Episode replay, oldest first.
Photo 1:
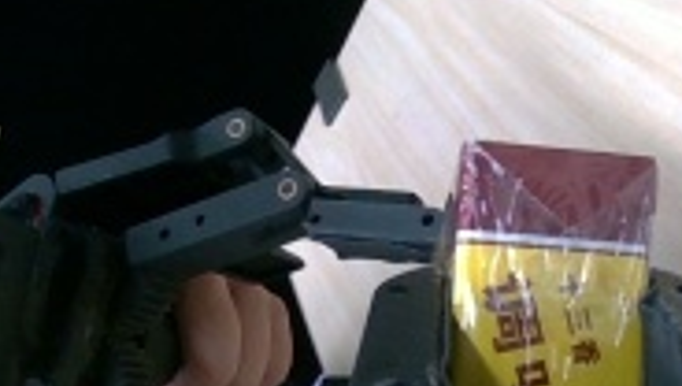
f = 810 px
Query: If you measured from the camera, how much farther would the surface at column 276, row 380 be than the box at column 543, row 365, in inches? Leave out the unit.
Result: 7.2
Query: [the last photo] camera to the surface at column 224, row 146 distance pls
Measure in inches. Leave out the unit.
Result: 8.1
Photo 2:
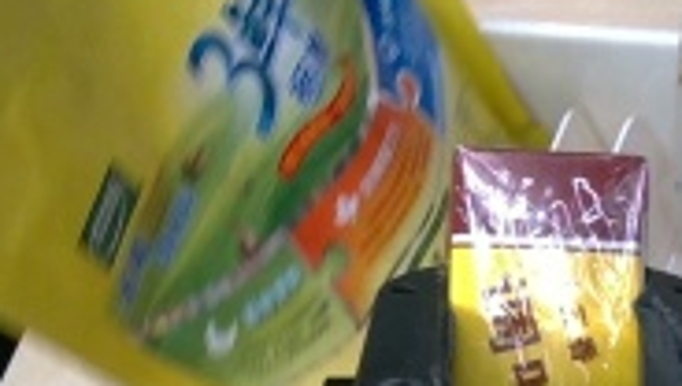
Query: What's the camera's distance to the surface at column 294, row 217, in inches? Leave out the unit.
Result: 7.8
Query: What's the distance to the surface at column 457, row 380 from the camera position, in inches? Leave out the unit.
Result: 3.7
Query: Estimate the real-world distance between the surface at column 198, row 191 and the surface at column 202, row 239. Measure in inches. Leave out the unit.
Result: 0.4
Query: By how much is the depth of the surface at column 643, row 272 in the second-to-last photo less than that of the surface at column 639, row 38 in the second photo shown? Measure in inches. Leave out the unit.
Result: 5.1
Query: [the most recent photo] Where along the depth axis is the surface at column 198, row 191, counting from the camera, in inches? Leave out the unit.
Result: 7.1
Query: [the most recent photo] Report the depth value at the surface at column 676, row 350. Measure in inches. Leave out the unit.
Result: 3.1
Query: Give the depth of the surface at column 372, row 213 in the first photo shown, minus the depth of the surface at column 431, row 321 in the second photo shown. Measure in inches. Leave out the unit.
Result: 3.7
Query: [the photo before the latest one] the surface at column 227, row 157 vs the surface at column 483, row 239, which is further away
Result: surface at column 227, row 157
